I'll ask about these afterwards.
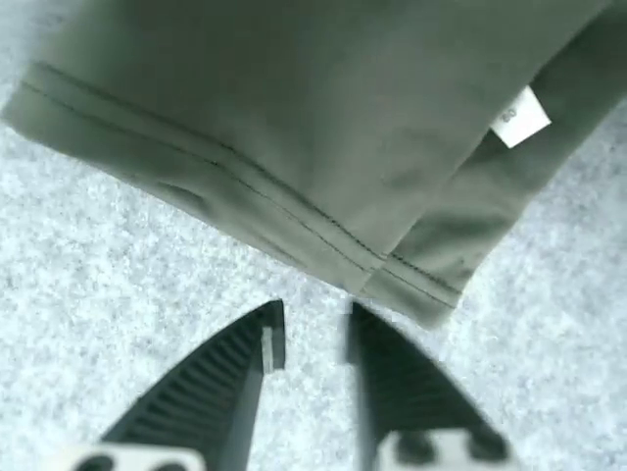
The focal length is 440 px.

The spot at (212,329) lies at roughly 7 inches from the camera.
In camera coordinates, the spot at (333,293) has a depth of 7 inches.
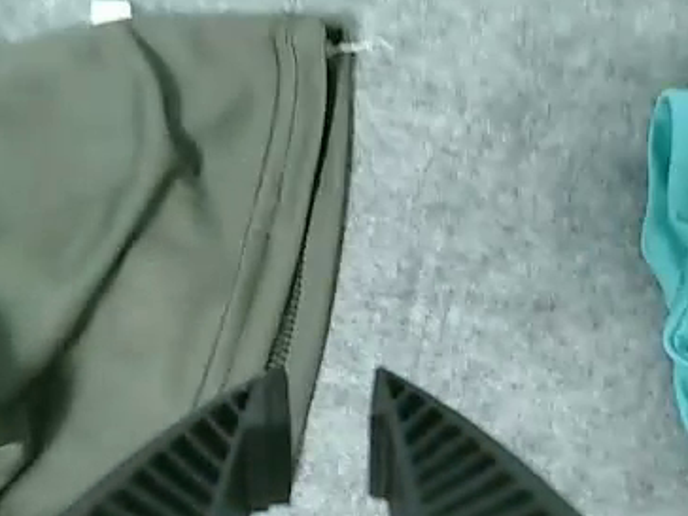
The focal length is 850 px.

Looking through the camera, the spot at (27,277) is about 11 inches away.
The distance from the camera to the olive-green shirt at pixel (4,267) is 11 inches.
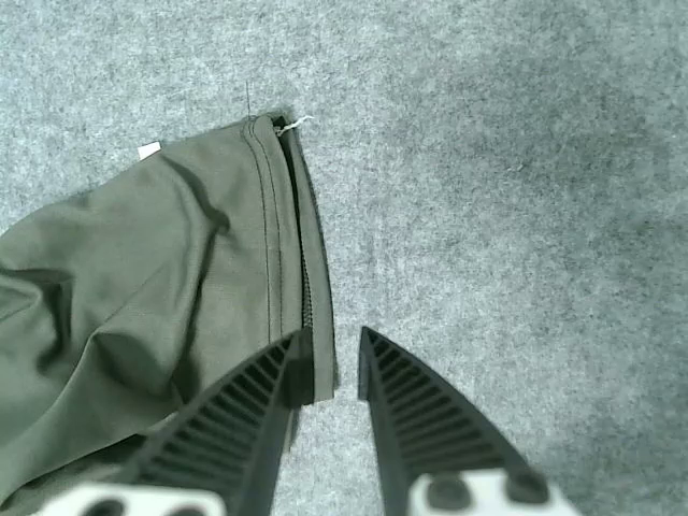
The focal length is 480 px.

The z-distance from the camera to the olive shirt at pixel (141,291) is 10 inches.
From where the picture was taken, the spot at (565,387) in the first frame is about 8 inches away.
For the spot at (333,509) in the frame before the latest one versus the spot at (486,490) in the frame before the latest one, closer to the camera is the spot at (486,490) in the frame before the latest one.
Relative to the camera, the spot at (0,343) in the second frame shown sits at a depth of 11 inches.
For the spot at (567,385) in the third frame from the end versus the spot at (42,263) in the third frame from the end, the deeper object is the spot at (567,385) in the third frame from the end.
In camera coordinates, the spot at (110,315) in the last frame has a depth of 11 inches.
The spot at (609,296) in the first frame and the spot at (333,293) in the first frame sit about 4 inches from each other.
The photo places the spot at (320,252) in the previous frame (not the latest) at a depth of 11 inches.
